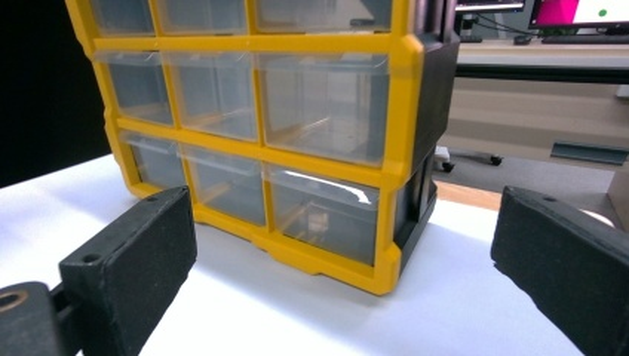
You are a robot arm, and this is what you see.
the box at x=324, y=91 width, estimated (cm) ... 7.8
